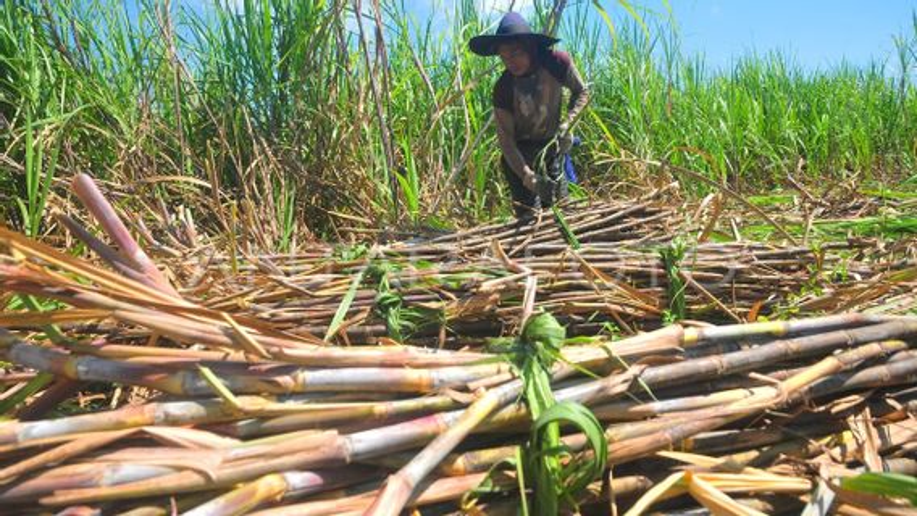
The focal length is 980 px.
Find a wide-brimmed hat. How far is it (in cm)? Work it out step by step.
Location: (509, 34)
Edges: (468, 42), (556, 37)
Size in pixels = √((556 - 468)² + (42 - 37)²) = 88 px
True size ≈ 39.5 cm
Depth = focal length × true size / size in pixels = 980 × 39.5 / 88 = 439.9 cm
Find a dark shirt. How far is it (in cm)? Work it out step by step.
Location: (536, 104)
Edges: (501, 149), (569, 55)
Size in pixels = √((569 - 501)² + (149 - 55)²) = 116 px
True size ≈ 54.0 cm
Depth = focal length × true size / size in pixels = 980 × 54.0 / 116 = 456.2 cm
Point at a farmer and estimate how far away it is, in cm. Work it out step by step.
Location: (531, 110)
Edges: (520, 15), (543, 207)
Size in pixels = √((543 - 520)² + (207 - 15)²) = 193 px
True size ≈ 89.8 cm
Depth = focal length × true size / size in pixels = 980 × 89.8 / 193 = 456.0 cm
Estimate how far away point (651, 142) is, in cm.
612.0
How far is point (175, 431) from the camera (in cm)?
199.9
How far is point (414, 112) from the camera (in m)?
4.968
